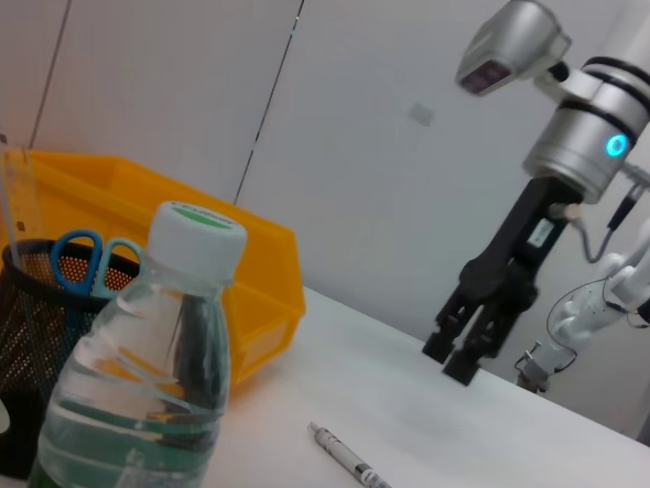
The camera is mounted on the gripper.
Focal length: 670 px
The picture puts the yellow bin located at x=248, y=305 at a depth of 569 mm.
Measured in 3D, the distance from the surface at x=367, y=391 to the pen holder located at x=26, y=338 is 352 mm.
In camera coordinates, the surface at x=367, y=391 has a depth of 615 mm.
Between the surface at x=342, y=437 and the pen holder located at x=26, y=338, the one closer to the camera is the pen holder located at x=26, y=338.
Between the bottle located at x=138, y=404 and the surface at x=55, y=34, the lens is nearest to the bottle located at x=138, y=404.
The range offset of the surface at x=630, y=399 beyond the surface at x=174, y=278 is 2094 mm.
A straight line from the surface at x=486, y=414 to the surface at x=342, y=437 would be 220 mm long.
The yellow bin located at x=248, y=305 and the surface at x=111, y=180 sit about 165 mm from each other.
